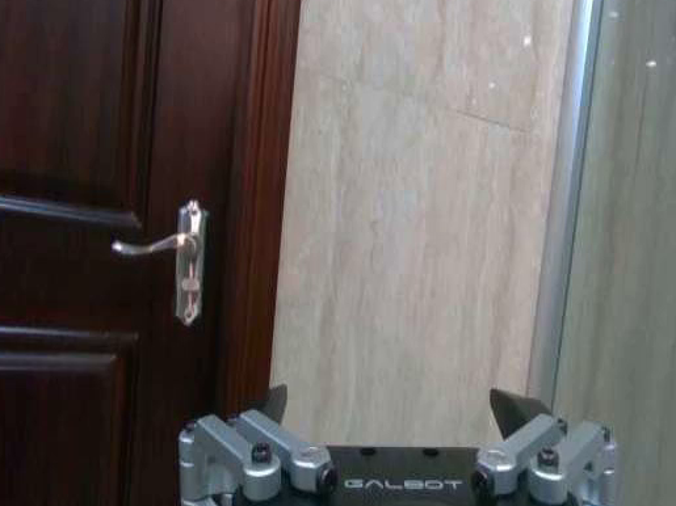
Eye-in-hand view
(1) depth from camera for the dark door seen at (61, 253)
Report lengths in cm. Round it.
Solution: approx. 68 centimetres
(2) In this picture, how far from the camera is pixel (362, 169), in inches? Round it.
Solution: approx. 27 inches
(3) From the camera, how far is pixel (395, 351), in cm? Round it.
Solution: approx. 73 centimetres
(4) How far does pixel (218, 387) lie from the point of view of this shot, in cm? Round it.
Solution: approx. 67 centimetres
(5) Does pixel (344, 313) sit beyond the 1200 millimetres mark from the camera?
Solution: no
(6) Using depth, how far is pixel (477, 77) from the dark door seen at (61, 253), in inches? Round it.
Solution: approx. 28 inches
